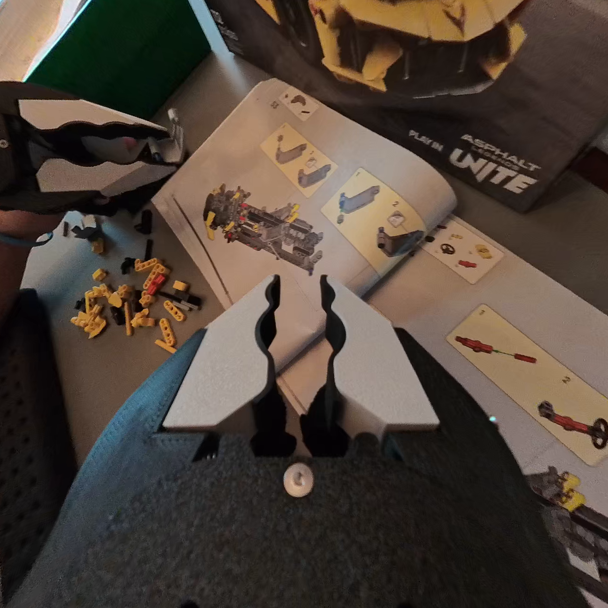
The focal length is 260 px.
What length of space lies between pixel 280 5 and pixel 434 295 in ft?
0.832

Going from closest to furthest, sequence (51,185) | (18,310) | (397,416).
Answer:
(397,416), (51,185), (18,310)

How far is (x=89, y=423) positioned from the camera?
0.270 metres

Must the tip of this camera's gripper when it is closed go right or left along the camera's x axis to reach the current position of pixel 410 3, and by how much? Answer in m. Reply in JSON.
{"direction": "right", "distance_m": 0.056}

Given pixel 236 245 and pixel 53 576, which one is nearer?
pixel 53 576

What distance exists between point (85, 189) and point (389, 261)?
0.250 meters

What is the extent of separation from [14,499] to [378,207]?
0.437m

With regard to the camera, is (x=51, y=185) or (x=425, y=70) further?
(x=51, y=185)

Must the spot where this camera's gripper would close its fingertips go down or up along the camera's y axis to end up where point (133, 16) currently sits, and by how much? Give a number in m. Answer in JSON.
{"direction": "up", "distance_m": 0.287}

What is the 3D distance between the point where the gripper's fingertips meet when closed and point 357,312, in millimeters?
58

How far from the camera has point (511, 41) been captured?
115 mm

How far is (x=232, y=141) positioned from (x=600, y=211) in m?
0.325

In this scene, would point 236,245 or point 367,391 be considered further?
point 236,245

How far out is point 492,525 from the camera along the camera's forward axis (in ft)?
0.144

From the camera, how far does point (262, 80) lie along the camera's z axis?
29.3 cm

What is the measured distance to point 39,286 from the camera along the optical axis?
0.351 m

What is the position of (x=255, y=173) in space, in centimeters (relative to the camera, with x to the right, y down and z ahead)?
(-5.1, -13.6, 26.6)

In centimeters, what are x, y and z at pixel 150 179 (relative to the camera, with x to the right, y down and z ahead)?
(-13.8, -11.2, 23.0)

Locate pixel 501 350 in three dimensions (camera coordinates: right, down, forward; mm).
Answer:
(129, 30, 167)

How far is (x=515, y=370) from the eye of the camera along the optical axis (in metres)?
0.162

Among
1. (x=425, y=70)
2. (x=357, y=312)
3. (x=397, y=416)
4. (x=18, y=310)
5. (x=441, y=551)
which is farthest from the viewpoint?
(x=18, y=310)

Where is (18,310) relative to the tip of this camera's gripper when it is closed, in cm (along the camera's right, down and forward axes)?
(-36.6, 2.3, 17.5)

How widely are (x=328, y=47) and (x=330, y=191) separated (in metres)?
0.102

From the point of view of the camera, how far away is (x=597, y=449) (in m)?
0.144

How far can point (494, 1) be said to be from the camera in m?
0.109

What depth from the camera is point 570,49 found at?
10.3cm

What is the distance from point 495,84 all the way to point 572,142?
0.158 feet
